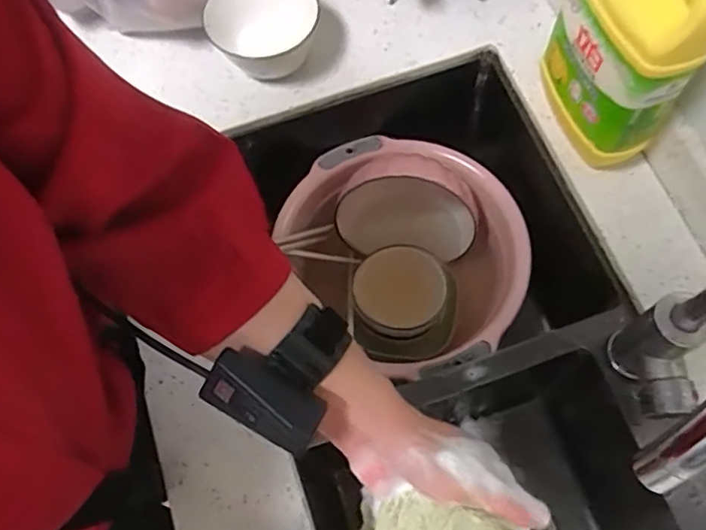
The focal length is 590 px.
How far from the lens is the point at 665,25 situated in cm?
46.1

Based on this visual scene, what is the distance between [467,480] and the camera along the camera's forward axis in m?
0.350

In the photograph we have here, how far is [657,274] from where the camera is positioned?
57.4 centimetres

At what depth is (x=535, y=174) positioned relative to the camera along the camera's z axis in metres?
0.766

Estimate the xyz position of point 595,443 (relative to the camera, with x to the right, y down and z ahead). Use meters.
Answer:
(0.271, 0.200, 0.635)

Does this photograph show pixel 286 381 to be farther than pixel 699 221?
No

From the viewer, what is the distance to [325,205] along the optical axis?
2.515 ft

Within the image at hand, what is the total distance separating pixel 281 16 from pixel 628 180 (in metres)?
0.431

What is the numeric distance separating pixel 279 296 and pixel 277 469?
0.229 m

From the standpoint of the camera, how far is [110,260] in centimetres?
32.1

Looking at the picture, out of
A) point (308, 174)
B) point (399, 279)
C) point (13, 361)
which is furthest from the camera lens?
point (399, 279)

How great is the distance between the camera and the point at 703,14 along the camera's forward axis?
444mm

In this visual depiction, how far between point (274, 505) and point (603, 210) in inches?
17.37

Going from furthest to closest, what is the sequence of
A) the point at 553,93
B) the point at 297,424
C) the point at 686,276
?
the point at 553,93, the point at 686,276, the point at 297,424

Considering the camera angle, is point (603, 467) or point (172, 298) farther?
point (603, 467)

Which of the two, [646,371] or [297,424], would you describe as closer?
[297,424]

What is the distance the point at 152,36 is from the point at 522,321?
0.585 metres

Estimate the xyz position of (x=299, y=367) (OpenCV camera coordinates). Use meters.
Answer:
(-0.032, 0.063, 0.356)

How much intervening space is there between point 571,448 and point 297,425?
1.533 ft

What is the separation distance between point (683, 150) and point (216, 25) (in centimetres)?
53.3

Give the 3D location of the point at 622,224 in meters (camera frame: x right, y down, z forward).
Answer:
(0.279, -0.042, 0.600)

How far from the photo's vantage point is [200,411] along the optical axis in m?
0.547

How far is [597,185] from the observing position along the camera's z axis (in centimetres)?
62.8
